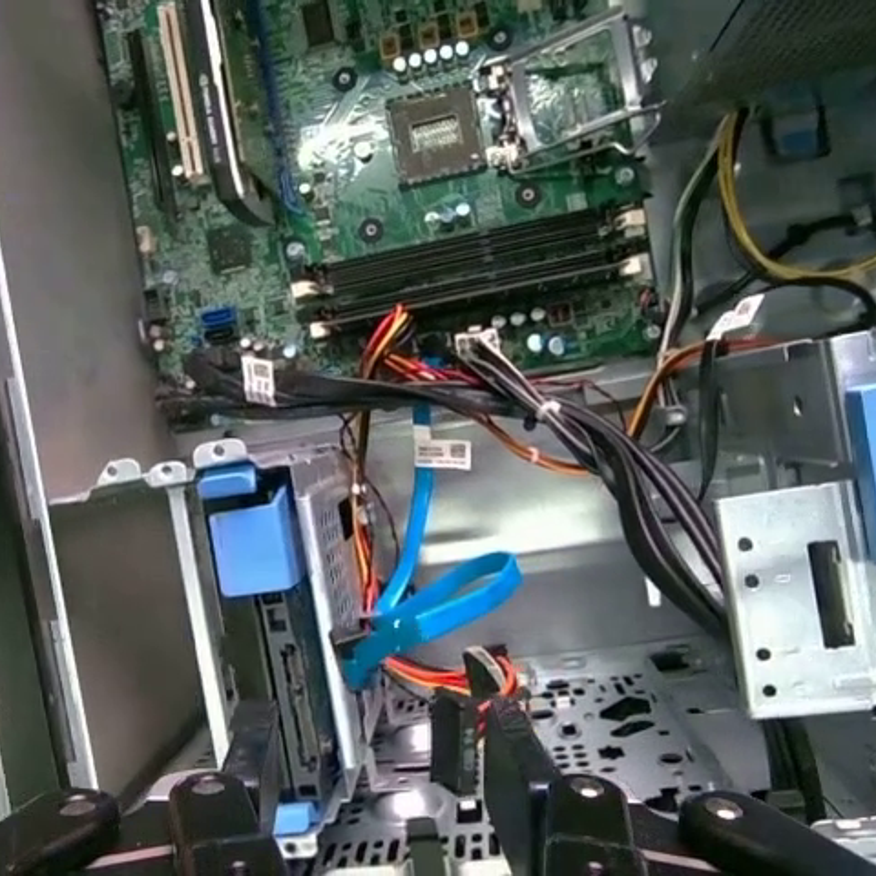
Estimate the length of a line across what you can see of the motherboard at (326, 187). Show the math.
True span ≈ 24.1 cm
Edges: (134, 213), (632, 147)
Span in the image = √((632 − 134)² + (213 − 147)²) = 502 px
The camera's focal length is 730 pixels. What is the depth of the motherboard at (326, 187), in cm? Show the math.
Distance from the camera = focal length × true span / span in the image = 730 × 24.1 / 502 = 35.0 cm
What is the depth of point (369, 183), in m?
0.349
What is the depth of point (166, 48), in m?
0.350
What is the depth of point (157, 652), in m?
0.323
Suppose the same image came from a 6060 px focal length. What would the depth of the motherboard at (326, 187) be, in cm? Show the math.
Distance from the camera = focal length × true span / span in the image = 6060 × 24.1 / 502 = 290.9 cm
